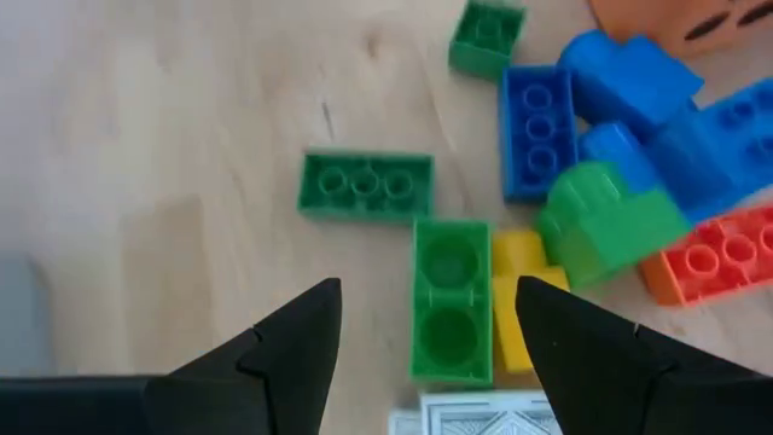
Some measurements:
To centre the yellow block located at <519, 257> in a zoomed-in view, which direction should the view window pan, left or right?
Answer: right
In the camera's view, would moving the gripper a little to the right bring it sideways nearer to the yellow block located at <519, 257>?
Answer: yes
